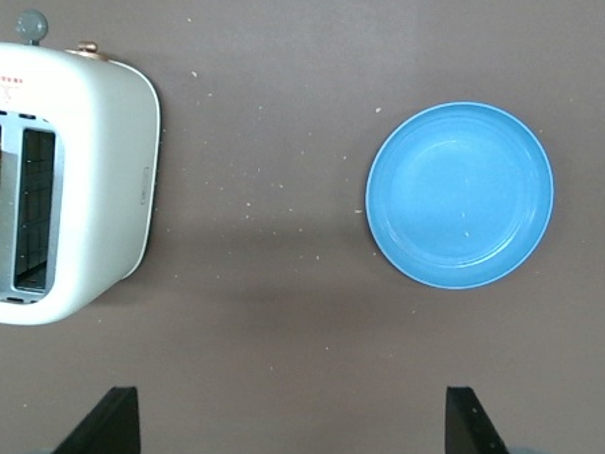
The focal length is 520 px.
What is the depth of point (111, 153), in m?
0.425
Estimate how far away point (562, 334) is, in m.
0.595
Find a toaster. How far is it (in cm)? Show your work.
Pixel: (71, 114)
Opposite edges: (24, 325), (51, 50)
Size in pixels = sqrt((51 - 24)^2 + (325 - 50)^2) = 276 px
Real size: about 21.7 cm
Distance from the camera = focal length * real size / size in pixels = 520 * 21.7 / 276 = 40.9 cm
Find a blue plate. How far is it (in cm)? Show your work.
Pixel: (461, 188)
Opposite edges: (392, 262), (526, 128)
Size in pixels = sqrt((526 - 392)^2 + (262 - 128)^2) = 190 px
Real size: about 19.8 cm
Distance from the camera = focal length * real size / size in pixels = 520 * 19.8 / 190 = 54.2 cm
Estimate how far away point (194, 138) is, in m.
0.553
